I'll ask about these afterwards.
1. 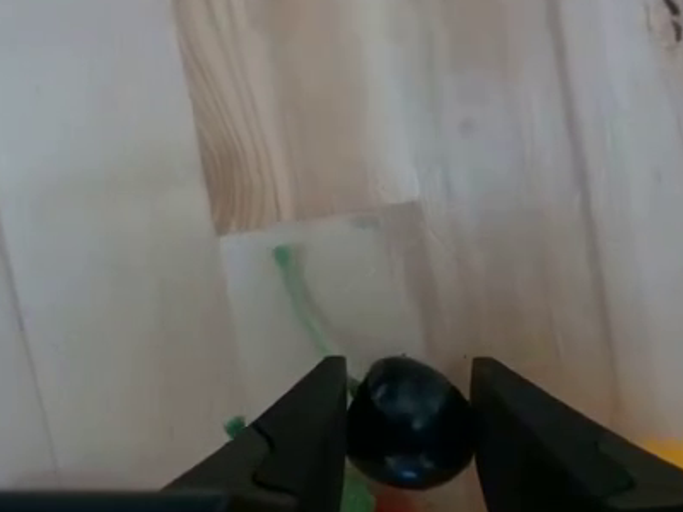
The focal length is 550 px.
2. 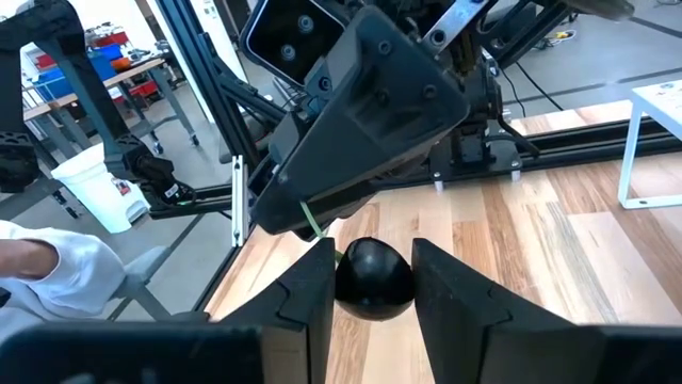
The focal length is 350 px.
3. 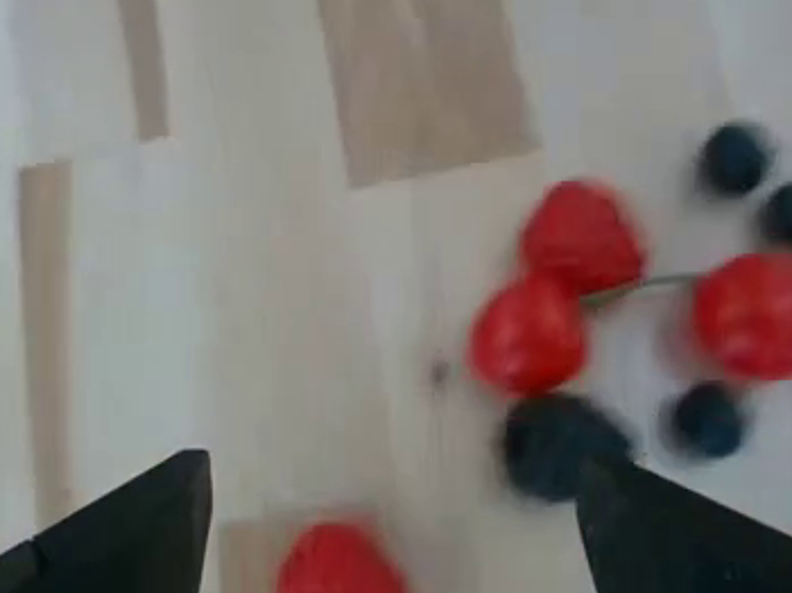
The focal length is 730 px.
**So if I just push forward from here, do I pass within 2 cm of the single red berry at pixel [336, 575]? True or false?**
false

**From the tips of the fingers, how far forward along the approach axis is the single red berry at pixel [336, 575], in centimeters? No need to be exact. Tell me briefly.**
2 cm.

